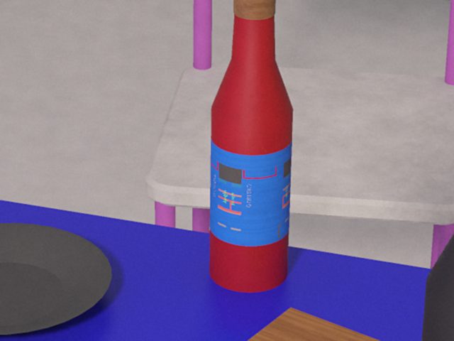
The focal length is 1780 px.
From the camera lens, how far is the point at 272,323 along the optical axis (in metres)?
1.290

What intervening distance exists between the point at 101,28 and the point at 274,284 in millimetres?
2727

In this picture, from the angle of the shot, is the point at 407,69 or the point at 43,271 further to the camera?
the point at 407,69

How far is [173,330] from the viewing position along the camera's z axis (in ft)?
4.215

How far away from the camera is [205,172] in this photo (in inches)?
93.80

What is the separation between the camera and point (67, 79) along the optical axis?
12.347 ft

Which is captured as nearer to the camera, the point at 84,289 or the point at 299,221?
the point at 84,289

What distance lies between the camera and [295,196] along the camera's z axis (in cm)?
233.0

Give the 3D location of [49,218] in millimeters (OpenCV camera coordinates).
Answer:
(-143, 39, 1432)

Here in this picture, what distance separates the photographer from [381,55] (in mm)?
3902

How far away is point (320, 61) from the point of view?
3.866 meters

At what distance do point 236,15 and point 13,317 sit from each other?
0.272 meters

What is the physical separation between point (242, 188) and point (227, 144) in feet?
0.116

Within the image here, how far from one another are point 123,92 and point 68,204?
499 millimetres

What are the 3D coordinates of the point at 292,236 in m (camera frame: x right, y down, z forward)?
(0.117, 0.117, 3.173)

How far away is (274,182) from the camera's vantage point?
4.253ft
